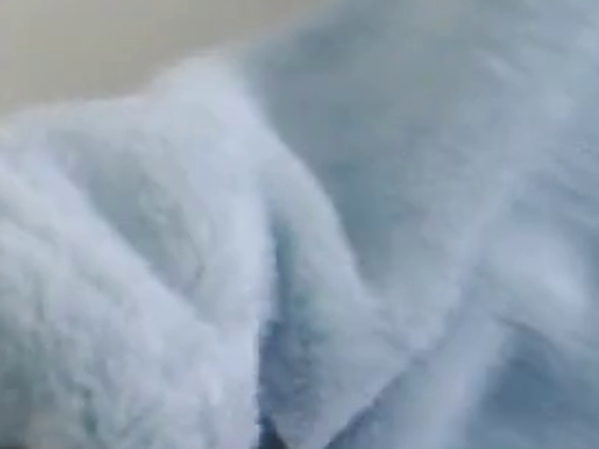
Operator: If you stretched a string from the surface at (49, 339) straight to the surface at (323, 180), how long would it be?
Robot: approx. 55 millimetres
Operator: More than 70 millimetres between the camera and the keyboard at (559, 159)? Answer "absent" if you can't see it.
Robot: absent
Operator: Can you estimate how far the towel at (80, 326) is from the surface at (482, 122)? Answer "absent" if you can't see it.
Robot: approx. 71 millimetres
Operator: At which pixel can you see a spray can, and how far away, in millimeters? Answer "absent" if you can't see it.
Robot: absent
